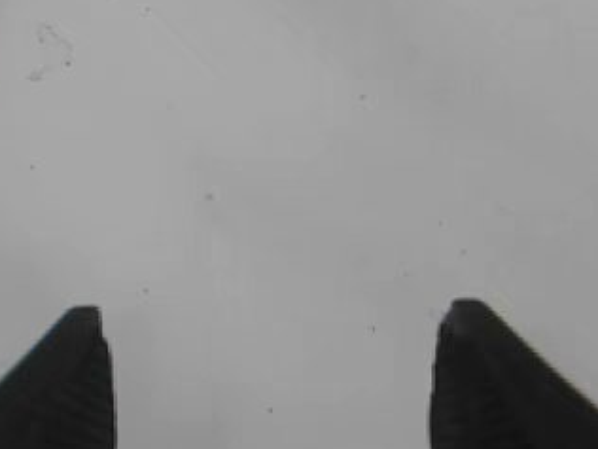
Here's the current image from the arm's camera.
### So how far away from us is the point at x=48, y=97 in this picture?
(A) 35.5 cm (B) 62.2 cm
A

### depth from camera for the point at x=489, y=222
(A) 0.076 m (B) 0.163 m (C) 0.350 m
C

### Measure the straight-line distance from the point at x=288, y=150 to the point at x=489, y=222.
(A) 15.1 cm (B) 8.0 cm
B

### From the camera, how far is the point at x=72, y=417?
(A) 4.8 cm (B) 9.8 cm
B

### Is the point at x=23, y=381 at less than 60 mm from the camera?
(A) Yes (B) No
B

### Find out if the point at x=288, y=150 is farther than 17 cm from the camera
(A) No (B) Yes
B

